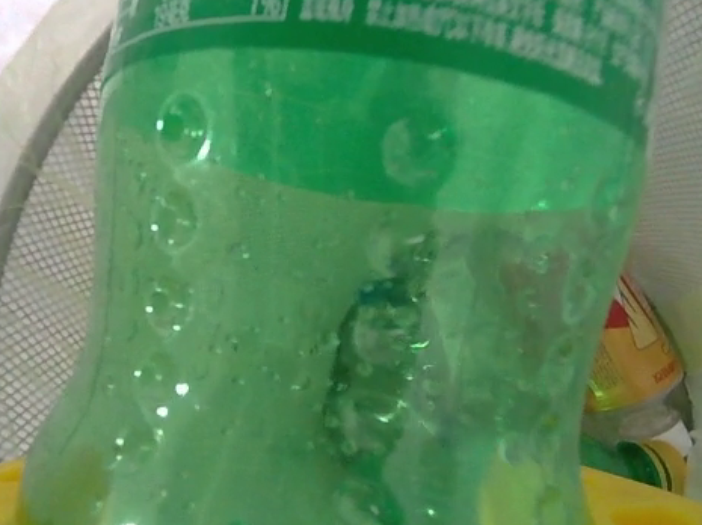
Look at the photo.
How far ahead of the fingertips, in the direction they point, is the red-labelled bottle at x=631, y=356? Roughly is fine.
Answer: Along the gripper's pointing direction, the red-labelled bottle at x=631, y=356 lies ahead of the fingertips by 7 inches.
Find the left/right offset of the red-labelled bottle at x=631, y=356 relative to the tips of the gripper. Roughly is fine.
Answer: The horizontal offset in the image from the tool tip to the red-labelled bottle at x=631, y=356 is 7 inches right.
